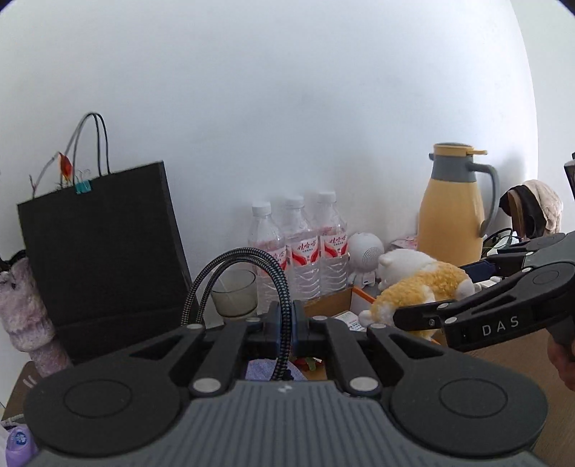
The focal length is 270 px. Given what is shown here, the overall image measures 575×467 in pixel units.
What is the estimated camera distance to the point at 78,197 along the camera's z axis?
0.277 m

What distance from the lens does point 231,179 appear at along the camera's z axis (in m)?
0.444

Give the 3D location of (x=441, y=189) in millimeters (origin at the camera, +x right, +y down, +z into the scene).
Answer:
(266, -88, 402)

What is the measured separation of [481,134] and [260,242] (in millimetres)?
799

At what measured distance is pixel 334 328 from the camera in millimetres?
95

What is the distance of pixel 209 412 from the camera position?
48 mm

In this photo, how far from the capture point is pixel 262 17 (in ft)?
1.206

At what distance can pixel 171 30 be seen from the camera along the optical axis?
32.3 centimetres

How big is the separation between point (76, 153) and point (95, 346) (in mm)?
315

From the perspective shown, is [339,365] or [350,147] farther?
[350,147]

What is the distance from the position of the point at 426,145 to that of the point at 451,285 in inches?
20.71

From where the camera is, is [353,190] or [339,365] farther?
[353,190]

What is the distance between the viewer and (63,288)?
28.8 cm

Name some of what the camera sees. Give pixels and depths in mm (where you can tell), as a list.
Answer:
- braided black cable (252, 259)
- sheep (421, 287): 184 mm

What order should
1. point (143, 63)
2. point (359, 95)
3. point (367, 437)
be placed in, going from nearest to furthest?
point (367, 437)
point (143, 63)
point (359, 95)

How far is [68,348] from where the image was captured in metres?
0.305

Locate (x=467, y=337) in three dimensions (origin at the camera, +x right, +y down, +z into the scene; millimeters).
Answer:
(90, 48, 105)

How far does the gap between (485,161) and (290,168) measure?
27.90 inches
